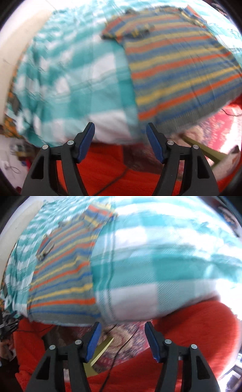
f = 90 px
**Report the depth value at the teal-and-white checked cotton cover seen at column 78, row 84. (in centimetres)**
Approx. 24.6 centimetres.

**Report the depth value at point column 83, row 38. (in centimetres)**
Approx. 32.3 centimetres.

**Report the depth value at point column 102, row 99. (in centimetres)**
Approx. 19.7 centimetres.

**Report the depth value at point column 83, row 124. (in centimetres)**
Approx. 18.7 centimetres.

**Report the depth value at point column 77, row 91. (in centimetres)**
Approx. 23.7 centimetres.

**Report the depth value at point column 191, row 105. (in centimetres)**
Approx. 13.6 centimetres.

